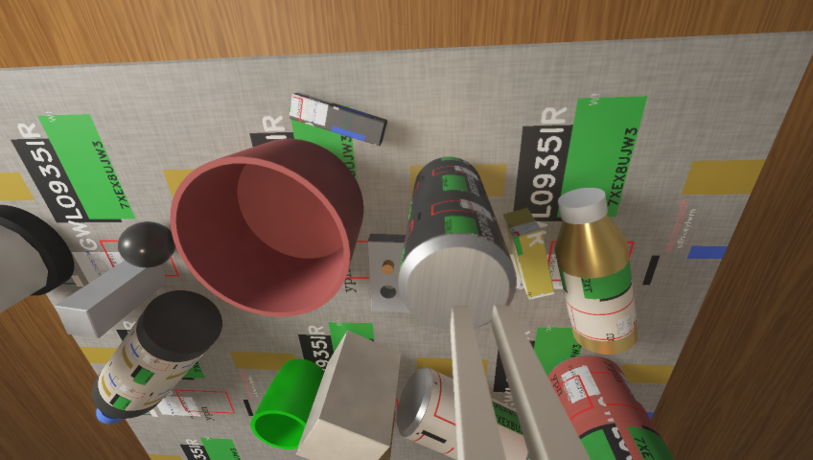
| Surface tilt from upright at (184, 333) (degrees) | 0 |
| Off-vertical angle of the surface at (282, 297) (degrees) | 3 |
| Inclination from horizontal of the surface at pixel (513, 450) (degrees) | 42 |
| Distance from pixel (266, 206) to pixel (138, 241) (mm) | 103 |
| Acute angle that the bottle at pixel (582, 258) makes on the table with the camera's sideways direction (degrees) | 69 |
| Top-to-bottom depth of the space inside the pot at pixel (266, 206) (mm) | 67 |
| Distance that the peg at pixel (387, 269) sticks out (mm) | 8 |
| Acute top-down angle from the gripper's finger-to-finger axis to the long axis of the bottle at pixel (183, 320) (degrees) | 47 |
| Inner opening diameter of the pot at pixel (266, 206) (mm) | 110 |
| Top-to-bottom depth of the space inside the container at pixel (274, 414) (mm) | 56 |
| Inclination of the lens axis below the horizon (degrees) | 63 |
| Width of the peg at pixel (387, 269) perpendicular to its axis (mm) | 10 |
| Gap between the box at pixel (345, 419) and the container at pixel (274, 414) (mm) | 8 |
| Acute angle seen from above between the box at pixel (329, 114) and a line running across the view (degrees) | 16 |
